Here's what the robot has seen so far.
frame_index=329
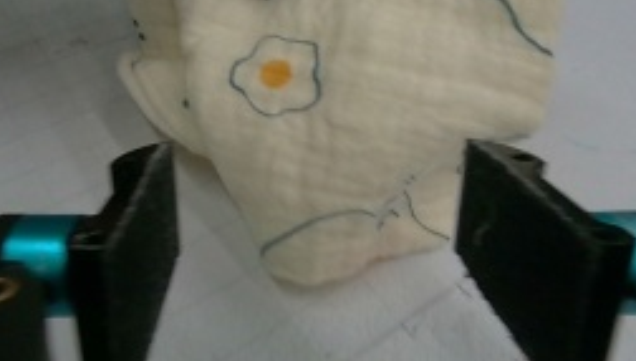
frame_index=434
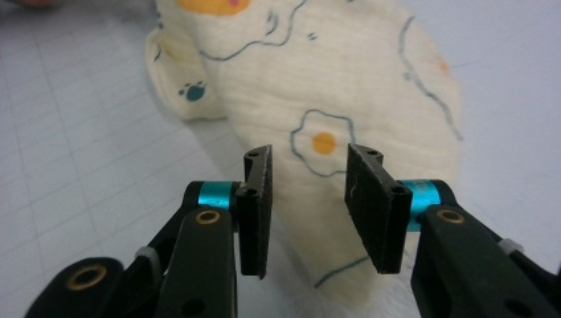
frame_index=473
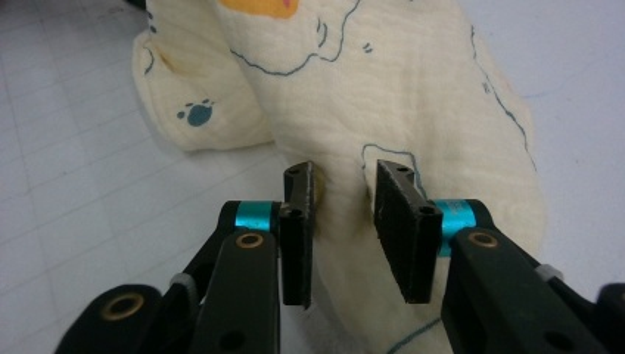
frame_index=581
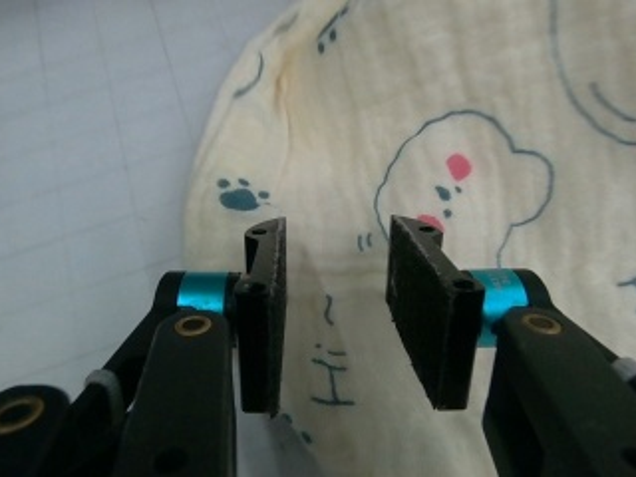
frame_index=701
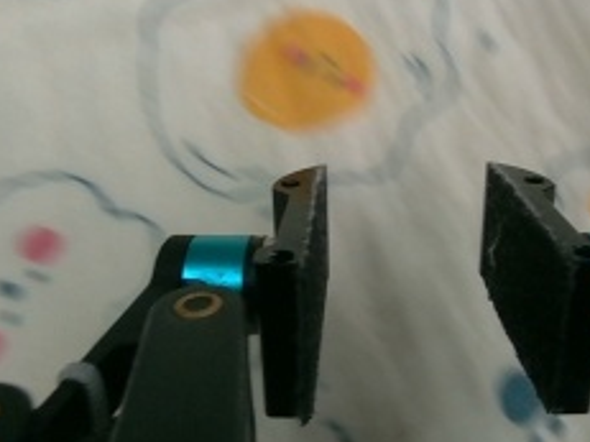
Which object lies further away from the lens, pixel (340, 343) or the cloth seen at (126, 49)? the cloth seen at (126, 49)
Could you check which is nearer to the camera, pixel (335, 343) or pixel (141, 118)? pixel (335, 343)
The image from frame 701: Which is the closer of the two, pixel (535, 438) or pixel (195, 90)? pixel (535, 438)
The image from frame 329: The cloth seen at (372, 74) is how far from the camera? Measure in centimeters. 15.7 cm
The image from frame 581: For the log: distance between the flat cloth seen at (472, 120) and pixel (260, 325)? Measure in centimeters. 11.6 cm
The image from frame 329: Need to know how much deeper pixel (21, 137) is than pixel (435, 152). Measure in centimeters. 3.6 cm
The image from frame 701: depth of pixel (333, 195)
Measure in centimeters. 12.9 cm
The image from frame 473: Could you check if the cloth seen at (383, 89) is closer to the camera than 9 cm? no
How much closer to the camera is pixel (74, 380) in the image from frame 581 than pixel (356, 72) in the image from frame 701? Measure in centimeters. 2.4 cm
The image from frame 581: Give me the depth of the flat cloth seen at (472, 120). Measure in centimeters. 15.3 cm
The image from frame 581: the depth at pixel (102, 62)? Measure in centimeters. 16.5 cm
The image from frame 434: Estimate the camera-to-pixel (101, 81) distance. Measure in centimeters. 18.8 cm
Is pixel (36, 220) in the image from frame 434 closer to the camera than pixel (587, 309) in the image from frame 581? no
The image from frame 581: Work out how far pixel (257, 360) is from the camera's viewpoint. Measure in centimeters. 7.5 cm
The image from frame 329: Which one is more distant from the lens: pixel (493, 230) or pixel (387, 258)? pixel (387, 258)
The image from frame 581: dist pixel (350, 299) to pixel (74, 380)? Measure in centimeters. 8.0 cm
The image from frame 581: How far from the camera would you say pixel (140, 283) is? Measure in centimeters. 12.7 cm
